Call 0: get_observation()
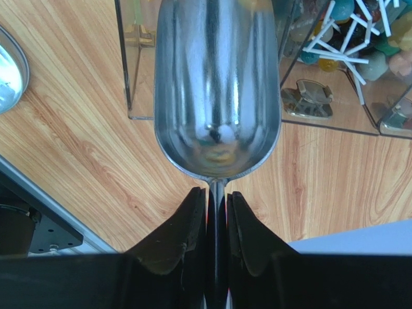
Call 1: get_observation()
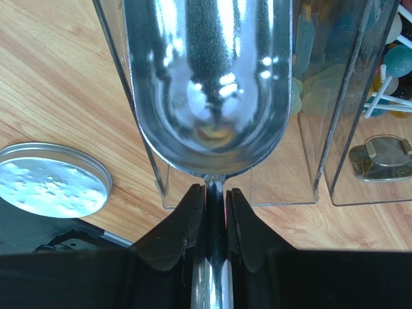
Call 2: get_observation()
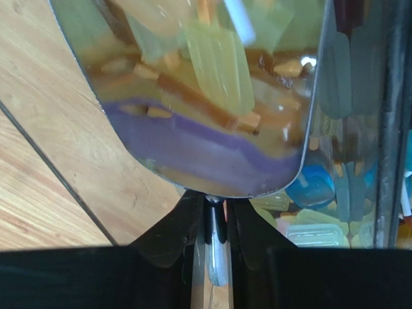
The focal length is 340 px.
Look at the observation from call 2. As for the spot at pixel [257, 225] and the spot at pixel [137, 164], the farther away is the spot at pixel [137, 164].
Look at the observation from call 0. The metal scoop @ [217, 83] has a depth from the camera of 0.109 m.
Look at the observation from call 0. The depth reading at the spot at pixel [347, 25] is 0.206 m.
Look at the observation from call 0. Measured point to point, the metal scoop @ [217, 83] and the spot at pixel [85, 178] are 0.266 m apart.
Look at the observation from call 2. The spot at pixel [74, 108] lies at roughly 0.156 m from the camera.
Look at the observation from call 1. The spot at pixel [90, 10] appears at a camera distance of 0.160 m.
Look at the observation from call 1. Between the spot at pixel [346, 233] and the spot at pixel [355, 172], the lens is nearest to the spot at pixel [355, 172].
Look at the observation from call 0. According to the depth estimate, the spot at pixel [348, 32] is 0.207 m from the camera.
